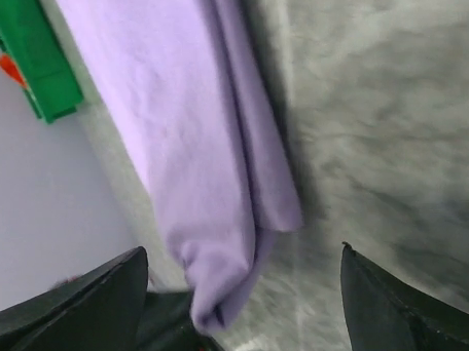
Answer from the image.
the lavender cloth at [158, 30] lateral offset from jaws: Left: 4.3 centimetres.
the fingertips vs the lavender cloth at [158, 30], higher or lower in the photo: Lower.
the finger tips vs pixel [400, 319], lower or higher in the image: Higher.
